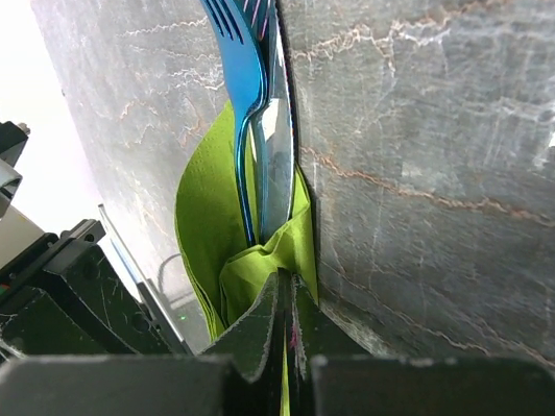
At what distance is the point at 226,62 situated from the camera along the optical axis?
4.99 inches

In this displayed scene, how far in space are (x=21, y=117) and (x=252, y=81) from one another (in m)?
0.620

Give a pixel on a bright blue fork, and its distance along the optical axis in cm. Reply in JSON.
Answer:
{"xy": [233, 68], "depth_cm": 12.5}

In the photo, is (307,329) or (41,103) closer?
(307,329)

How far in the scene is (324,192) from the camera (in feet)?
0.380

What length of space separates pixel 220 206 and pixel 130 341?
0.249 feet

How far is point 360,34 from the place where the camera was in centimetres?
8.4

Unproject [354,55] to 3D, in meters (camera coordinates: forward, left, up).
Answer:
(0.088, -0.016, 0.032)

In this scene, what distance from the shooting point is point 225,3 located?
0.377ft

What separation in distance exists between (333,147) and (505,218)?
0.047 meters

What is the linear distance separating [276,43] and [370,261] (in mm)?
62

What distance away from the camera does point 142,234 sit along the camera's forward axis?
429 mm

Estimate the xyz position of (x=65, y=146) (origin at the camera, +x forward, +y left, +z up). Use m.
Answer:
(0.664, 0.339, 0.098)

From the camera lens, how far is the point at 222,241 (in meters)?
0.159

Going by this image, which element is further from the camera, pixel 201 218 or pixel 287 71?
pixel 201 218

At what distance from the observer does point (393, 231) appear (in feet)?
0.318

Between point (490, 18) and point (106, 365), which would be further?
point (490, 18)

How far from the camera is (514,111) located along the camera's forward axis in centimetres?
6.3

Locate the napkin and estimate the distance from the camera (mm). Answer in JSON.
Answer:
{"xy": [268, 260], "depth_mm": 141}
